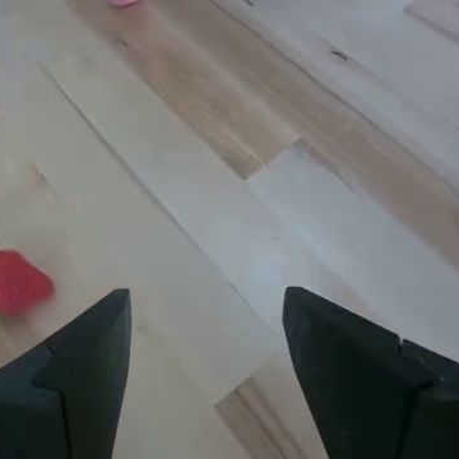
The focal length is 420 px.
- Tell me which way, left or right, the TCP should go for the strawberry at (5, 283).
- Easy: left.
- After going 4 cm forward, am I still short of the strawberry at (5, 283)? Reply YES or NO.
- YES
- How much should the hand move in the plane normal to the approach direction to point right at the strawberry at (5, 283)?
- You'd move 9.2 cm left and 3.9 cm down.
